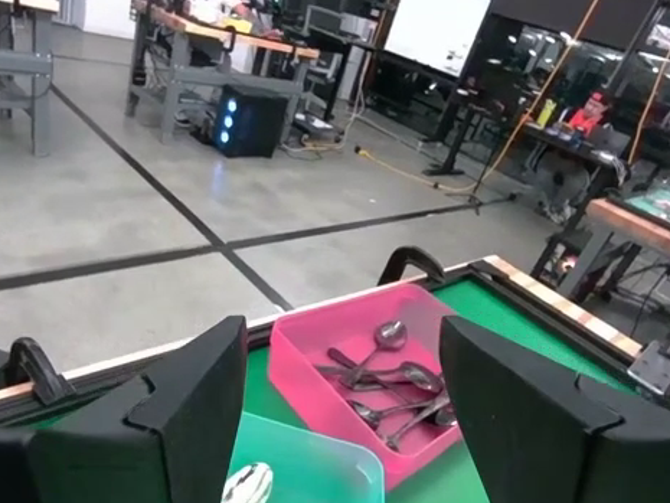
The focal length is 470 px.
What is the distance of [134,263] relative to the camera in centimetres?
188.0

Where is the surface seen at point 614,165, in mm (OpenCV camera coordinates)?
(1870, -581, 3266)

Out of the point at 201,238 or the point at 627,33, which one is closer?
the point at 201,238

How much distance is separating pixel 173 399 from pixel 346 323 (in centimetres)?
50.0

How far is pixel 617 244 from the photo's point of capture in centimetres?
222.5

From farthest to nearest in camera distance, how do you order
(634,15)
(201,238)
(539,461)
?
(634,15)
(201,238)
(539,461)

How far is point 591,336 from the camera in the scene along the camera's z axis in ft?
2.593

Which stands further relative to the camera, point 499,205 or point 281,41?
point 499,205

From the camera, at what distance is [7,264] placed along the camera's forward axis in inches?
64.25

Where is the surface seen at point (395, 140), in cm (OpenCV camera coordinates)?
(63.0, -117.8, 502.7)

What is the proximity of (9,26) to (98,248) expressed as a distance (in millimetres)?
1324

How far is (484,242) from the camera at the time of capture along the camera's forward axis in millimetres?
3269

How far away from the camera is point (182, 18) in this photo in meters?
2.795

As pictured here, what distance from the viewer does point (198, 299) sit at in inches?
71.17

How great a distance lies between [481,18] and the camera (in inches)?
180.27

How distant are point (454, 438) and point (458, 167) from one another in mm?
4499

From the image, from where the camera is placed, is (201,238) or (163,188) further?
(163,188)

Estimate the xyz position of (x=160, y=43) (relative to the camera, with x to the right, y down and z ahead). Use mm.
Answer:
(-1215, -1443, 3155)

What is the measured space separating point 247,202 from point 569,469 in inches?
106.83

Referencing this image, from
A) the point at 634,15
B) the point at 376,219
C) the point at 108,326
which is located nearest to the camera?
the point at 108,326

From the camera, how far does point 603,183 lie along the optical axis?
3364 millimetres

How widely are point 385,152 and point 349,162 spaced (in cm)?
70.3

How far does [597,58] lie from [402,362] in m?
4.428
